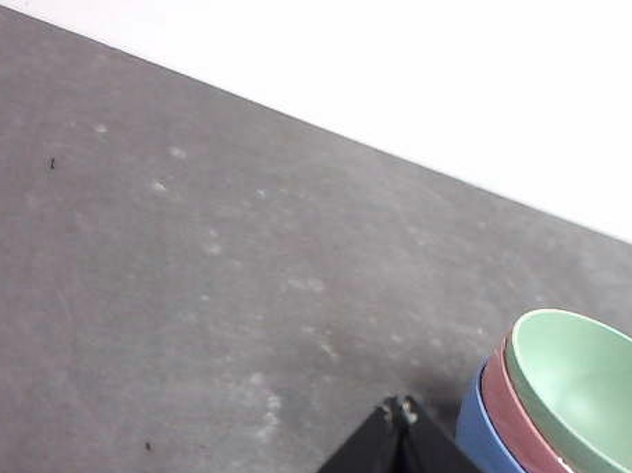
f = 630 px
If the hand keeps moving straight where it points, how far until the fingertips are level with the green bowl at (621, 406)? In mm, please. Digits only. 270
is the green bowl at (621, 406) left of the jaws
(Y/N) N.
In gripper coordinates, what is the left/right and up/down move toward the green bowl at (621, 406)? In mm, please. 155 right, 159 down
